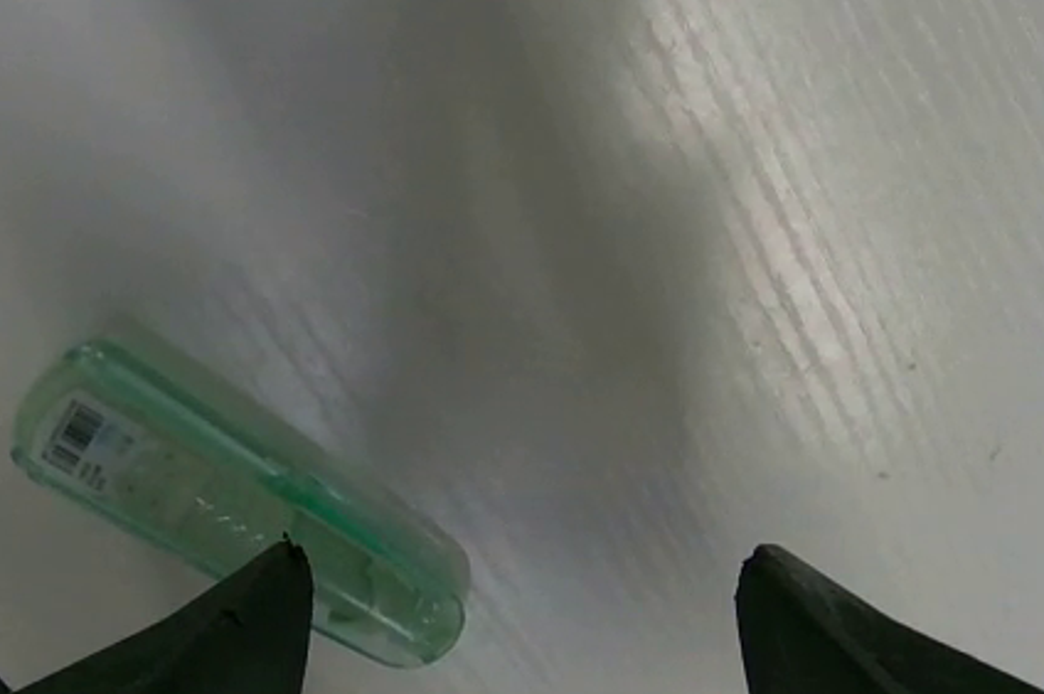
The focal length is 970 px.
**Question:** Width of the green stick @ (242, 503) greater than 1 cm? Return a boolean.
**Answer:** True

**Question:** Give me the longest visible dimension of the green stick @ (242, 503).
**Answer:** Approximately 8.3 cm.

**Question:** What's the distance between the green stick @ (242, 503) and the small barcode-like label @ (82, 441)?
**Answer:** Approximately 2.8 cm.

